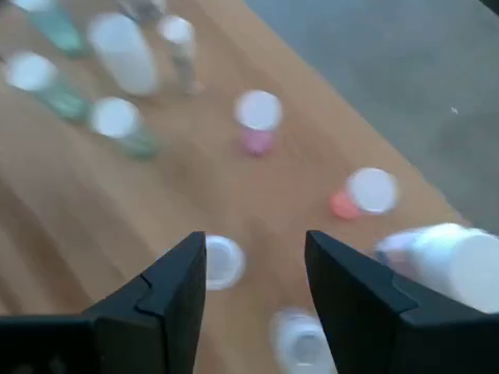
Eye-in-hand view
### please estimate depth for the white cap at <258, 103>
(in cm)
~21.1 centimetres.

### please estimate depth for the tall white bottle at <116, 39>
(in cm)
~22.6 centimetres.

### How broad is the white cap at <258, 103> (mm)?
~28 millimetres.

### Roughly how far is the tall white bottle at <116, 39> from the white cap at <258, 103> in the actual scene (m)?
~0.107 metres.

